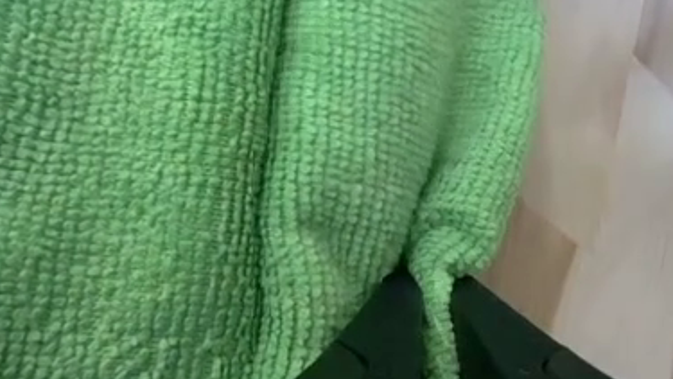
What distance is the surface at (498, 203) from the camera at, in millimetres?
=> 102 mm
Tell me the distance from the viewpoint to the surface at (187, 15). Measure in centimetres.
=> 10.0 cm
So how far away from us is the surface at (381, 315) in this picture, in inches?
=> 3.3 in
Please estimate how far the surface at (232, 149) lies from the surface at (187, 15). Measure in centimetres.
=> 2.4 cm
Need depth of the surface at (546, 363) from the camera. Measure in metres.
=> 0.068 m
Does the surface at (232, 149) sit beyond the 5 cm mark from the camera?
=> Yes
